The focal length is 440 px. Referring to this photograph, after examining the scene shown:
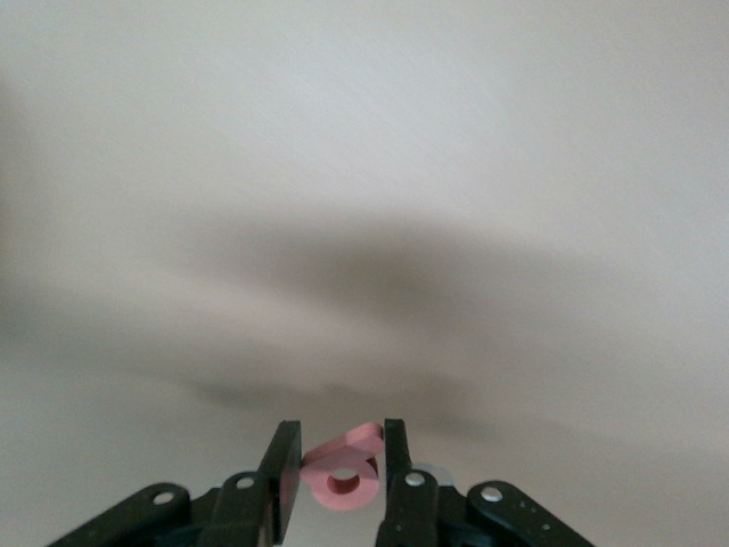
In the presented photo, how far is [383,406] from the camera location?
0.216 meters

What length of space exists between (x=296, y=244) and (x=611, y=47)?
0.508 feet

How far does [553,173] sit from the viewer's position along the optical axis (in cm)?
19.0

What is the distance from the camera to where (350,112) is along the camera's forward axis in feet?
0.615

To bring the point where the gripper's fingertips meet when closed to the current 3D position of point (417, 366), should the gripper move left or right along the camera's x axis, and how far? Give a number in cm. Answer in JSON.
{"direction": "right", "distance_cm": 3.4}

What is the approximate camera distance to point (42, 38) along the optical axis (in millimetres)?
185

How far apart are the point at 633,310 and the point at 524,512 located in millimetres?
138

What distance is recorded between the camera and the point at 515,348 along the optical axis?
20.8 cm

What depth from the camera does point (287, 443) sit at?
14.2 centimetres

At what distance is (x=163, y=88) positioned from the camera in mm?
188

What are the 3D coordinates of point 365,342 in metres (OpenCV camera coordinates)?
(-0.001, 0.030, 0.210)

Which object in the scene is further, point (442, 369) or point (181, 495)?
point (442, 369)

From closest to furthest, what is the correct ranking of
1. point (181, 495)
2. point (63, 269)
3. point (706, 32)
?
point (181, 495), point (706, 32), point (63, 269)

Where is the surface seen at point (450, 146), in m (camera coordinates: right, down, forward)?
(0.035, -0.057, 0.189)

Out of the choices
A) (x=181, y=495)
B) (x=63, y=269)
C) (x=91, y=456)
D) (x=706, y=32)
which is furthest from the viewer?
(x=91, y=456)

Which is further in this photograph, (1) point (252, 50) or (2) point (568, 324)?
(2) point (568, 324)

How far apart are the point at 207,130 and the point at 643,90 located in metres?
0.185

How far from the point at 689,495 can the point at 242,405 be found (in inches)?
9.04

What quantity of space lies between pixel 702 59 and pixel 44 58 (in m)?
0.274

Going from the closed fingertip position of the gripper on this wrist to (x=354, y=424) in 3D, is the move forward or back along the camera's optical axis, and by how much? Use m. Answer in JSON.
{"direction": "forward", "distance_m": 0.054}

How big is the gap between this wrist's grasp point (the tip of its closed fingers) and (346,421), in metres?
0.055

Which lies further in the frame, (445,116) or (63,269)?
(63,269)

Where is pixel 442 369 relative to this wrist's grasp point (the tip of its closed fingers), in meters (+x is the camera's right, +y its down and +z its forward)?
(0.046, -0.019, 0.047)

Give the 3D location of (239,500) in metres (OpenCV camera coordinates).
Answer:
(-0.031, 0.055, 0.108)

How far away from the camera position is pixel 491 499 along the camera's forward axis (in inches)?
4.16

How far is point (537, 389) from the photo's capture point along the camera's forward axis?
21.2 centimetres

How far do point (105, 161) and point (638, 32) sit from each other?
23.2 cm
